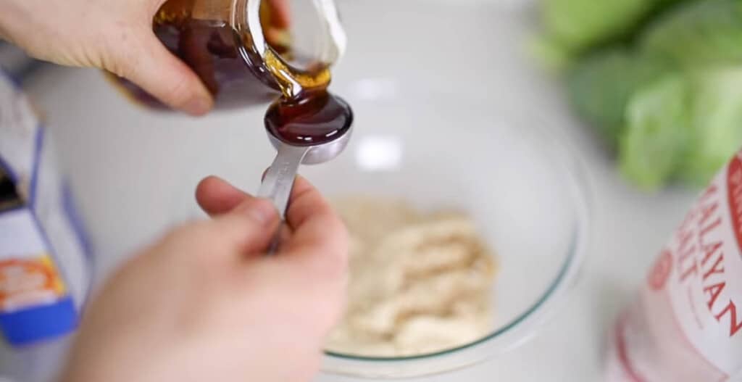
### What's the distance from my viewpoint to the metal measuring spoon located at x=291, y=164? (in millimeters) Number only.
443

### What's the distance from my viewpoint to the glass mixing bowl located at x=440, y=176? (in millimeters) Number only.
618

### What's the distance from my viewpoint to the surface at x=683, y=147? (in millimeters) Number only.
574

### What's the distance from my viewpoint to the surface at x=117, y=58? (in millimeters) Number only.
453

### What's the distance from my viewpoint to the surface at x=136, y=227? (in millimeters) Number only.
596

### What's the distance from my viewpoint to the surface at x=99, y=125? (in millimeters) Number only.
655

